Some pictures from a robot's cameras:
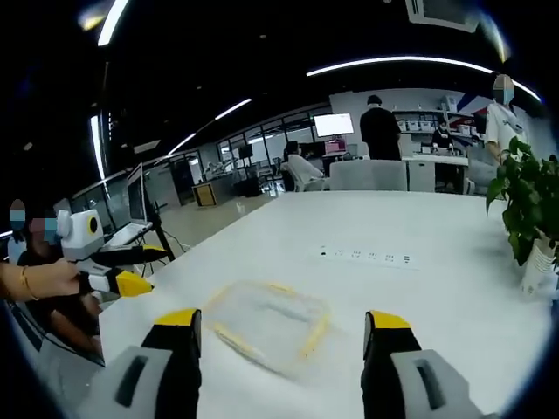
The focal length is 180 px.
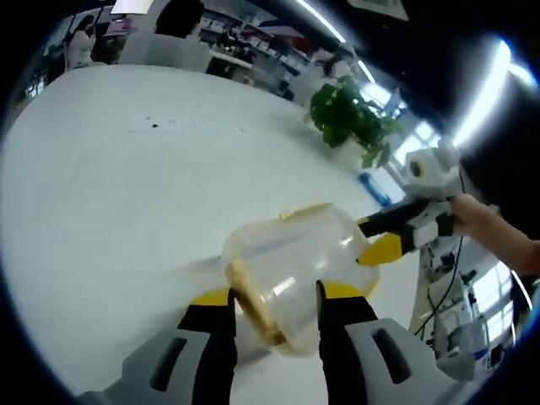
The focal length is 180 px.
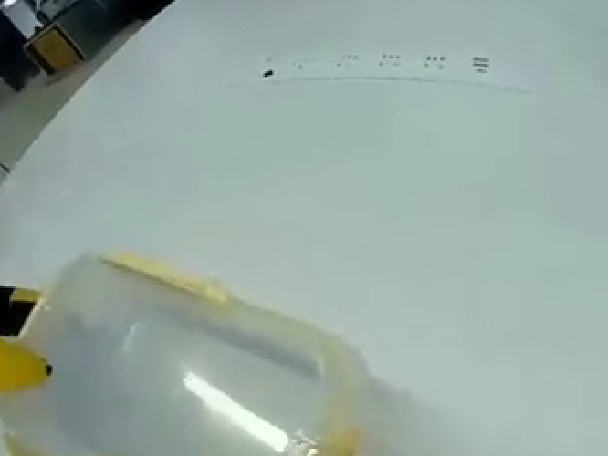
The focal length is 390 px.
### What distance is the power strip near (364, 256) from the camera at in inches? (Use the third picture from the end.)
Approximately 15.9 in.

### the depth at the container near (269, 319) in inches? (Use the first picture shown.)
Around 11.7 in.

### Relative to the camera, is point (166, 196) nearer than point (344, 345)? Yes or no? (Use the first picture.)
no

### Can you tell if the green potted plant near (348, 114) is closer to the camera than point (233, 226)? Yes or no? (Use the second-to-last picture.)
no

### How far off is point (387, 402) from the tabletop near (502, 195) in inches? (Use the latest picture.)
About 5.4 in.

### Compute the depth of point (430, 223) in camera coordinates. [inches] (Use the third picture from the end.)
It's roughly 17.7 in from the lens.

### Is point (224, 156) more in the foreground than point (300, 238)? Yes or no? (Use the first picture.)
no

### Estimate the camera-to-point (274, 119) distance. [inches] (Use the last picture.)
Maybe 12.7 in.

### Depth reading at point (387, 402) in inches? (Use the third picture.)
Around 6.4 in.

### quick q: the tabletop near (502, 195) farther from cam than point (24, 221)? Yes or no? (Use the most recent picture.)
no

